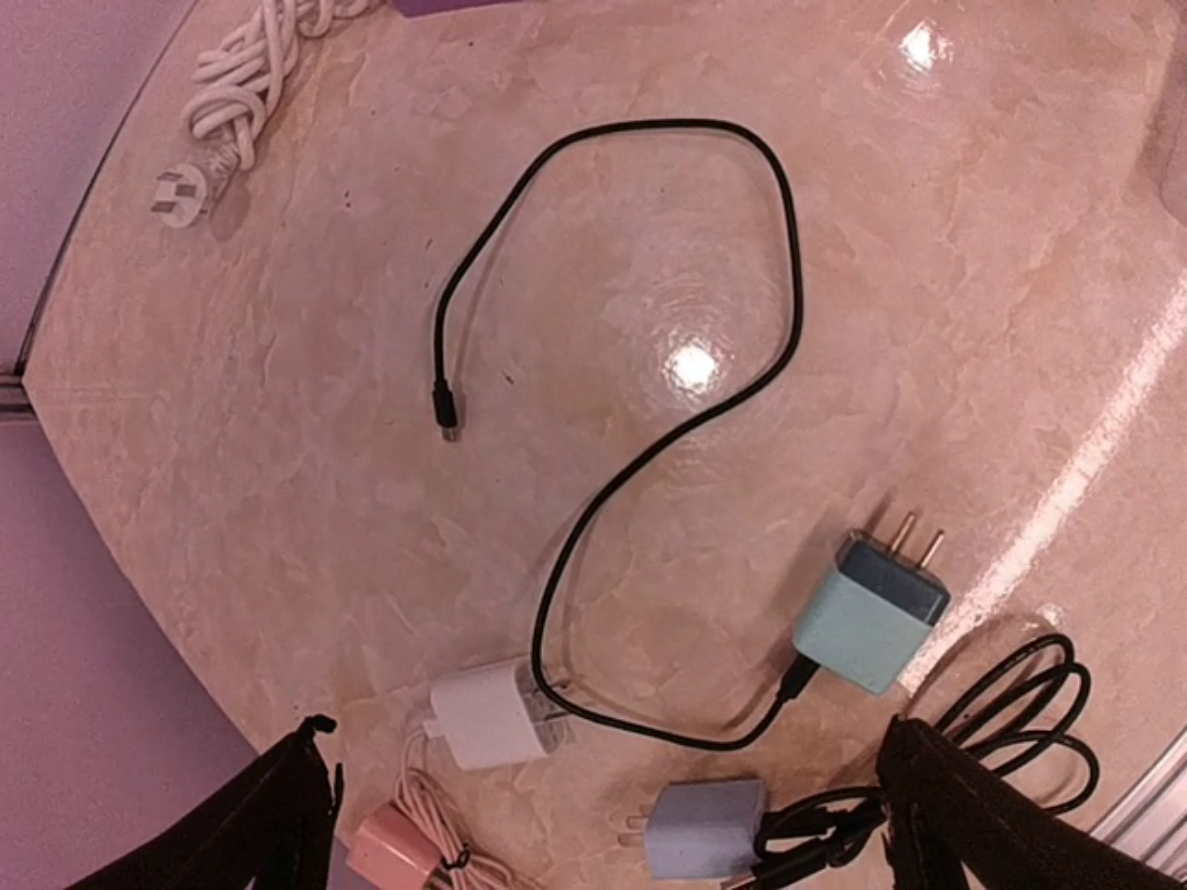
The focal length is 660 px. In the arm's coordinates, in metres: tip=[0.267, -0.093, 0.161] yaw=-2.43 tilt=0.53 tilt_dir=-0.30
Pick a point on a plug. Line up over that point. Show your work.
Plug: pixel (872, 612)
Where the gripper would land: (721, 572)
Error right in the picture ≈ 0.055 m
Error up in the picture ≈ -0.008 m
Picture right, in the arm's axes = (cos(yaw), sin(yaw)) = (cos(-2.43), sin(-2.43)) = (-0.757, -0.653)
Picture up, in the arm's axes = (-sin(yaw), cos(yaw)) = (0.653, -0.757)
Move = error right × picture right + error up × picture up = 0.055 × (-0.757, -0.653) + (-0.008) × (0.653, -0.757) = (-0.047, -0.030) m
Goal = tip + move = (0.267, -0.093) + (-0.047, -0.030) = (0.220, -0.123) m
Length of the move = √((-0.047)² + (-0.030)²) = 0.056 m
Already lined up (within 0.02 m)? 0.056 ≥ 0.02, so no
